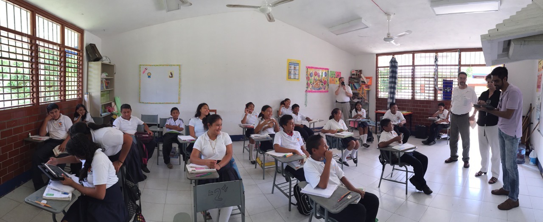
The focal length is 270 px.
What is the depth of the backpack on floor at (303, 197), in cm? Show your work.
Opposite edges: (297, 184), (307, 215)
Real size: about 37.1 cm
Apparent size = sqrt((307 - 297)^2 + (215 - 184)^2) = 33 px
Distance from the camera = focal length * real size / apparent size = 270 * 37.1 / 33 = 303.5 cm
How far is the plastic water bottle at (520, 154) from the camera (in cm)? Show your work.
Opposite edges: (521, 144), (520, 164)
Real size: about 38.8 cm
Apparent size = sqrt((521 - 520)^2 + (164 - 144)^2) = 20 px
Distance from the camera = focal length * real size / apparent size = 270 * 38.8 / 20 = 523.8 cm
